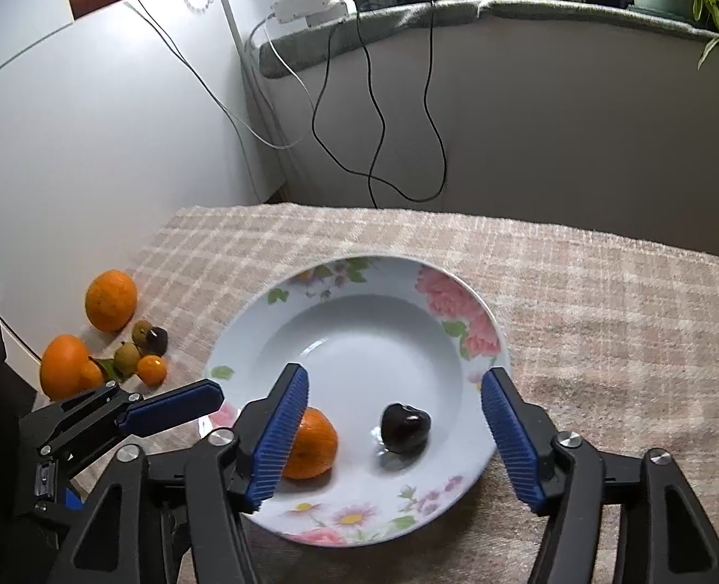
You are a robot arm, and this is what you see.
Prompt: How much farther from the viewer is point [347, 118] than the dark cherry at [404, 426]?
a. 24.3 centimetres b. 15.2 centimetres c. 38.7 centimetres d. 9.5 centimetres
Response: c

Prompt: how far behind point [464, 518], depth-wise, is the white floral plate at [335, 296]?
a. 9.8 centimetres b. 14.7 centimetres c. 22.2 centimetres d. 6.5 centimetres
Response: a

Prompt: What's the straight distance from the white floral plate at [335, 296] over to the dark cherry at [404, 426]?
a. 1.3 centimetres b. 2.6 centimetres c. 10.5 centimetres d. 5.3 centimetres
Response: c

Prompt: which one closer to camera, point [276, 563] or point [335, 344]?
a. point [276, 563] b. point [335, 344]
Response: a

